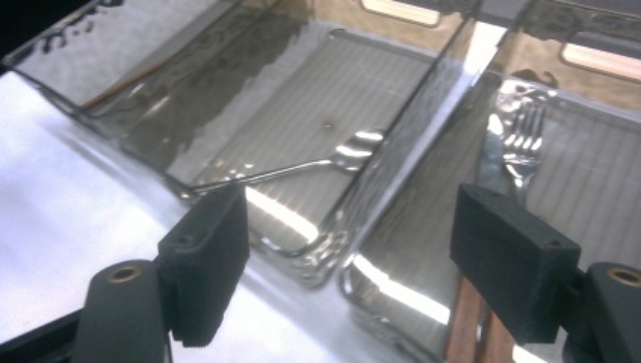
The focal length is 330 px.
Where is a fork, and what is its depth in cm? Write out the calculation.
Position in the image: (522, 144)
Edges: (504, 151), (538, 155)
Apparent span = √((538 − 504)² + (155 − 151)²) = 34 px
Real span ≈ 2.6 cm
Distance = focal length × real span / apparent span = 330 × 2.6 / 34 = 25.2 cm
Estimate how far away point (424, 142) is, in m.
0.28
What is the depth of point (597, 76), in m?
0.26
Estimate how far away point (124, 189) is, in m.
0.29
